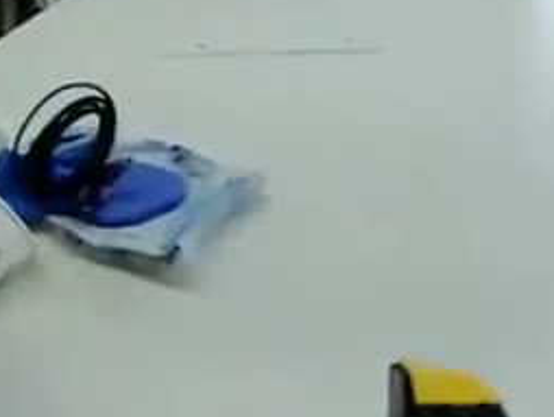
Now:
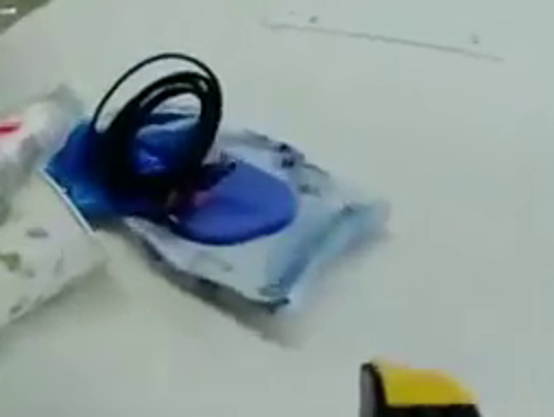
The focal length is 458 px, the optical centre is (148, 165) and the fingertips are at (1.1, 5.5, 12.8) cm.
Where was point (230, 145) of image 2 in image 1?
[131, 152]
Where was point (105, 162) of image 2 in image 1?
[29, 180]
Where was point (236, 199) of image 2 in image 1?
[136, 190]
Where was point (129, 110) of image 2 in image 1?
[44, 134]
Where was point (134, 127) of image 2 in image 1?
[50, 148]
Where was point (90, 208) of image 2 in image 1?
[20, 211]
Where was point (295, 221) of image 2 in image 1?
[187, 200]
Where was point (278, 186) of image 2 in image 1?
[171, 176]
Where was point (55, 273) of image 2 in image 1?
out of view
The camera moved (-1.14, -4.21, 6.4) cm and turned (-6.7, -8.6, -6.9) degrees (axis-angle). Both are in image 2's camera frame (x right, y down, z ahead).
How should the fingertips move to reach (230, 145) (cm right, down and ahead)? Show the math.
Same point in image 1: (131, 152)
Lens distortion: small
With the camera's turn undone = (131, 152) rotated by (6.7, 8.6, 6.9) degrees = (205, 100)
Shift in y = 100 - 145 = -45 px
Pixels from centre = 100 - 165 = -65 px
Depth = (focal length · move down - pixels from centre · move ahead) / shift = (458 · (-4.21) - (-65) · 6.4) / (-45) = (-1928.18 - (-416)) / (-45) = -1512.18 / (-45) = 33.6 cm
Right of the camera = (x - centre x) · depth / focal length = (230 - 148) · 33.6 / 458 = 6.0 cm
Down from the camera = (y - centre y) · depth / focal length = (145 - 165) · 33.6 / 458 = -1.5 cm
From the fingertips = (right, down, depth) - fingertips = (6.0, -1.5, 33.6) - (1.1, 5.5, 12.8) = (4.9, -7.0, 20.8) cm
Between the fingers? no
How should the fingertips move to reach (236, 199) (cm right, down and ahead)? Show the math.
Same point in image 1: (136, 190)
Lens distortion: small
With the camera's turn undone = (136, 190) rotated by (6.7, 8.6, 6.9) degrees = (205, 139)
Shift in y = 139 - 199 = -60 px
Pixels from centre = 139 - 165 = -26 px
Depth = (focal length · move down - pixels from centre · move ahead) / shift = (458 · (-4.21) - (-26) · 6.4) / (-60) = (-1928.18 - (-166.4)) / (-60) = -1761.78 / (-60) = 29.4 cm
Right of the camera = (x - centre x) · depth / focal length = (236 - 148) · 29.4 / 458 = 5.6 cm
Down from the camera = (y - centre y) · depth / focal length = (199 - 165) · 29.4 / 458 = 2.2 cm
From the fingertips = (right, down, depth) - fingertips = (5.6, 2.2, 29.4) - (1.1, 5.5, 12.8) = (4.5, -3.3, 16.6) cm
Between the fingers? no
